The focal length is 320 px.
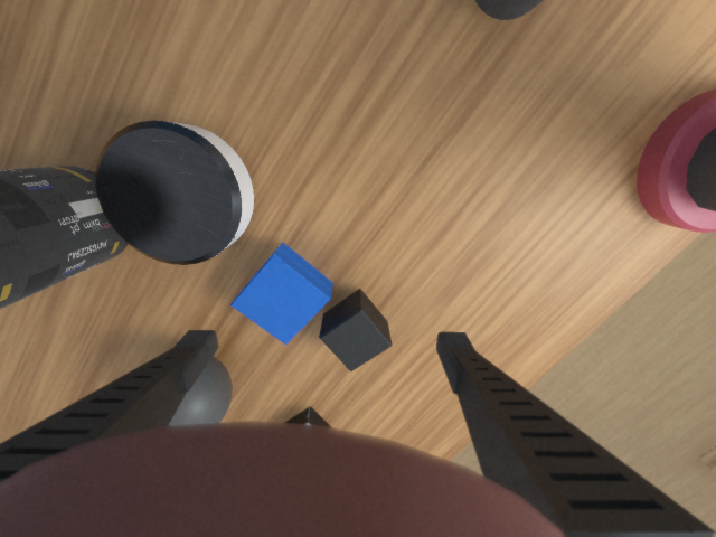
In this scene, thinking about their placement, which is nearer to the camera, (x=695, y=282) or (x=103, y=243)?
(x=103, y=243)

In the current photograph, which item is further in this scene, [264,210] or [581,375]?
[581,375]

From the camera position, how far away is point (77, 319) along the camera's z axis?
0.256 meters

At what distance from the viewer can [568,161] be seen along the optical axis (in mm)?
218

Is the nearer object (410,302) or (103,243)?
(103,243)

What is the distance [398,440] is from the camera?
0.303m

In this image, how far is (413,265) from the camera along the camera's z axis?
0.243m

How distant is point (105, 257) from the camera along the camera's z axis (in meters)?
0.214

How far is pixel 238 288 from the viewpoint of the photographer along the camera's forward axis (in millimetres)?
248

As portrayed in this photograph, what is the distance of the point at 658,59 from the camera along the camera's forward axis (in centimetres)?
19.8

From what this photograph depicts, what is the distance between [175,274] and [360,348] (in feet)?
0.492

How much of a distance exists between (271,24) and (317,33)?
0.089ft

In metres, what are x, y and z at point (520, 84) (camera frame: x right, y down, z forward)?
(0.102, -0.115, 0.202)

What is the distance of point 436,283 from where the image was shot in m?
0.248

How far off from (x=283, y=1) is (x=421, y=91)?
0.309 ft

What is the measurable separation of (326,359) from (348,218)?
12.1cm

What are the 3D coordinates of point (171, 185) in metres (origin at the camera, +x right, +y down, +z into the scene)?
(-0.108, -0.048, 0.187)

